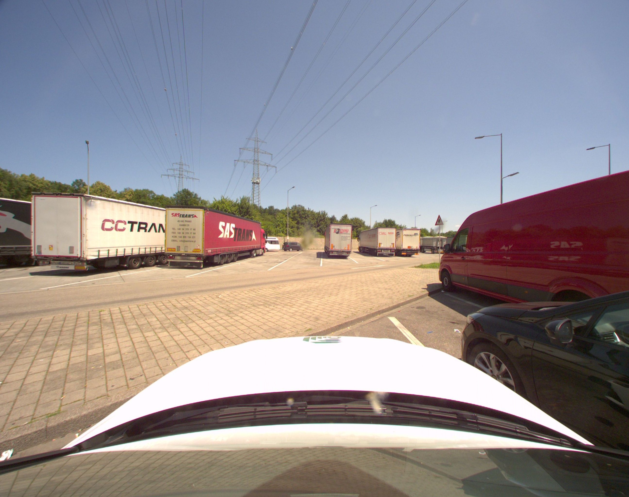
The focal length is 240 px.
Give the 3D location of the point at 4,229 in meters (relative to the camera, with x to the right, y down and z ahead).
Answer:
(-17.70, -0.96, 13.26)

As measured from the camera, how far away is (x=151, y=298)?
272 inches

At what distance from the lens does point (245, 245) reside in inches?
900

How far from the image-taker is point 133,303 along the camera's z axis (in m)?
6.31

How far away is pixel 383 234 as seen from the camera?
3191 centimetres

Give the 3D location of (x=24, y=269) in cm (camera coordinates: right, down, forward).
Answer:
(-1725, 129, 1376)

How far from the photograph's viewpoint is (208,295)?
6535 millimetres

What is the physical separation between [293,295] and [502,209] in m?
5.57

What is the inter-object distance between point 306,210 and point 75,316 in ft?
178

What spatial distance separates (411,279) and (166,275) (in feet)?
41.0

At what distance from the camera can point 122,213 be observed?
44.6 feet

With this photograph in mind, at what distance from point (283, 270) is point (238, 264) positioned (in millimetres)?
4977

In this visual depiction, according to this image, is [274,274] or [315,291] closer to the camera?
[315,291]

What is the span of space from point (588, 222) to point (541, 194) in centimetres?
111

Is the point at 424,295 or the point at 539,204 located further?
the point at 424,295

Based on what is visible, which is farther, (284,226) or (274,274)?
(284,226)

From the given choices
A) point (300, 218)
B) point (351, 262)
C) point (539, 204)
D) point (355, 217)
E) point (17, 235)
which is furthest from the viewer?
point (355, 217)

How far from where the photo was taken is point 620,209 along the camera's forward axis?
10.3ft

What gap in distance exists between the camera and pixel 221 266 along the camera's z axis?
17142mm

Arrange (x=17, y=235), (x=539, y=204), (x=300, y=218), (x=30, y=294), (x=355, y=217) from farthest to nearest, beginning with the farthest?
(x=355, y=217) → (x=300, y=218) → (x=17, y=235) → (x=30, y=294) → (x=539, y=204)

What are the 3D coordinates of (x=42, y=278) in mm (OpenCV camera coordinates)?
(-13090, 1459, 11135)

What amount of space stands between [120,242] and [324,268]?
12.3m

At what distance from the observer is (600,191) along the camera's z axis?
134 inches
